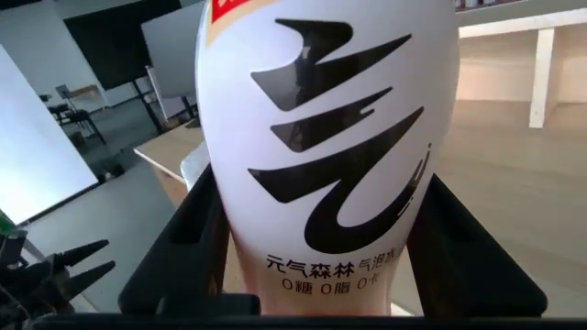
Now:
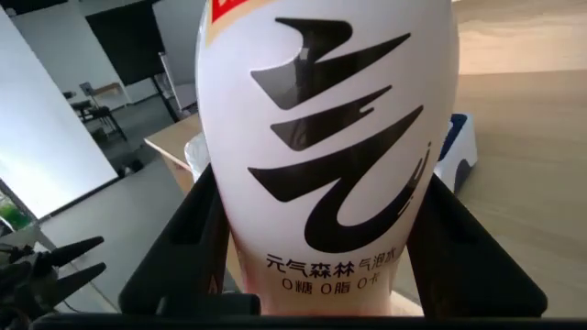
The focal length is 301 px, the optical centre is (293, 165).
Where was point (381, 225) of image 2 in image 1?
on the gripper
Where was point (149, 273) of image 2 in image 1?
on the gripper
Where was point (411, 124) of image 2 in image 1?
on the gripper
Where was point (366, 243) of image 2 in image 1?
on the gripper
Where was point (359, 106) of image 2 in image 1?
on the gripper
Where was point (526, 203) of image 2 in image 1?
hidden
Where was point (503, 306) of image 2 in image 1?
on the gripper
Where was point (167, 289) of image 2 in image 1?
on the gripper
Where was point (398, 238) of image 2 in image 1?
on the gripper
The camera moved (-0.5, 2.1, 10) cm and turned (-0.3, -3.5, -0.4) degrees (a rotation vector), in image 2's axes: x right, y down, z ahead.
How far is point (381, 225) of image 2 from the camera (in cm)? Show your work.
Match in image 1: it moves with the camera, so can't triangulate
Depth by eye ≈ 7.8 cm
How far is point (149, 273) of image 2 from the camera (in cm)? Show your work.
Match in image 1: it moves with the camera, so can't triangulate
Depth by eye ≈ 7.0 cm
